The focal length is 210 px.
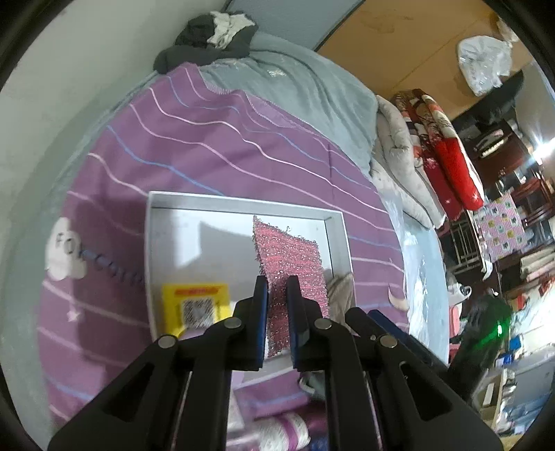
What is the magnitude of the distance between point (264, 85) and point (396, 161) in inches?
19.02

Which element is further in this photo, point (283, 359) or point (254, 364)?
point (283, 359)

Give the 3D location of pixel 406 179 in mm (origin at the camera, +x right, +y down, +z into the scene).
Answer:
(457, -170, 628)

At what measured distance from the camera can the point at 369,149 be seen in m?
0.63

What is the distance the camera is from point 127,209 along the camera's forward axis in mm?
166

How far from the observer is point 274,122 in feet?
1.05

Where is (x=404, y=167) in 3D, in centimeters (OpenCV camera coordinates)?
(42.7, -20.2, 59.2)

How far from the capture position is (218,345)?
2.54 inches

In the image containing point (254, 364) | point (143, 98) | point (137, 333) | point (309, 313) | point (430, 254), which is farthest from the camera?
point (430, 254)

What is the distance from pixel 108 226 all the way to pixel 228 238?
0.429 ft

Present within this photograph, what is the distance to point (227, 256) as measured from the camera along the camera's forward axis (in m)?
0.23

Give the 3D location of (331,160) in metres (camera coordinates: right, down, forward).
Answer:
(0.104, -0.125, 0.376)

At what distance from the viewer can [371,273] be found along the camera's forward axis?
341mm

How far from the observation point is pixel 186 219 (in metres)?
0.21

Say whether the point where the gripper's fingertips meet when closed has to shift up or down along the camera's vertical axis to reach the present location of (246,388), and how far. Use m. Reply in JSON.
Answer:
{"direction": "down", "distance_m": 0.135}

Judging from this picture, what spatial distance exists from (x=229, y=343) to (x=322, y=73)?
700mm

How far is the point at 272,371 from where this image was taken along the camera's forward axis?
0.19 meters

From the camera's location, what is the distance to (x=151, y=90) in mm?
196

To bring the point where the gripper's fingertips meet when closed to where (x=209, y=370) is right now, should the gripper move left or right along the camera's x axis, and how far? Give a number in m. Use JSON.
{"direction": "left", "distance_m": 0.020}

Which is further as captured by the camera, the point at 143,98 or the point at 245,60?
the point at 245,60

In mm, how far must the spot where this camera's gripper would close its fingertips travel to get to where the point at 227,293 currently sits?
87

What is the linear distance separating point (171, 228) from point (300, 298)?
0.520 feet

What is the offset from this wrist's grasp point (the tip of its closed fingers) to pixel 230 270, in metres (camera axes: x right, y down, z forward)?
(-0.049, 0.011, 0.095)

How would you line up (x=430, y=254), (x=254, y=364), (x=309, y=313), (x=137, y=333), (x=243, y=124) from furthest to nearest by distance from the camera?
(x=430, y=254), (x=243, y=124), (x=137, y=333), (x=309, y=313), (x=254, y=364)

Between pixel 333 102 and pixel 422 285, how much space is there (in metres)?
0.63

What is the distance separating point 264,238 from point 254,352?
84mm

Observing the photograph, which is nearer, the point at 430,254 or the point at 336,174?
the point at 336,174
